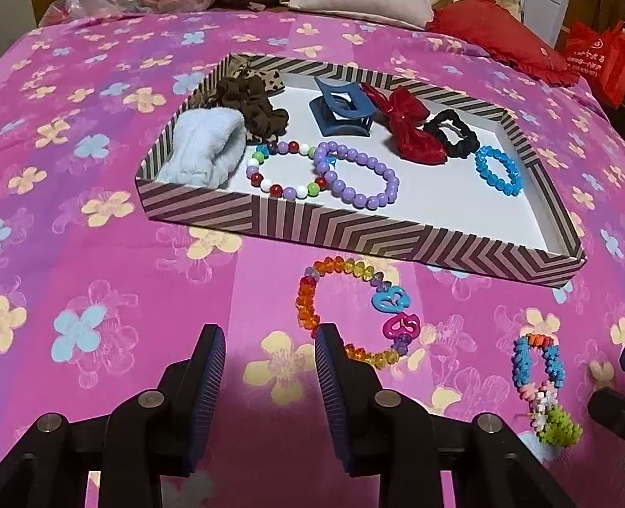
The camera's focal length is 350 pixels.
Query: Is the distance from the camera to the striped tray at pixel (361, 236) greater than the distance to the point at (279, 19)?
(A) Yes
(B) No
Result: B
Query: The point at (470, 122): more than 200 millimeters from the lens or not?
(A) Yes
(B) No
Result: A
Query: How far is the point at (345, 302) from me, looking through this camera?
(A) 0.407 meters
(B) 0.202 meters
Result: B
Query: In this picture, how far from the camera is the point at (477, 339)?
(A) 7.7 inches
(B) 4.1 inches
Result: A
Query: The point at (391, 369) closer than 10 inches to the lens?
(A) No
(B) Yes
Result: B
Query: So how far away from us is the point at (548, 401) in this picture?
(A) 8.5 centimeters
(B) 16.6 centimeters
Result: B
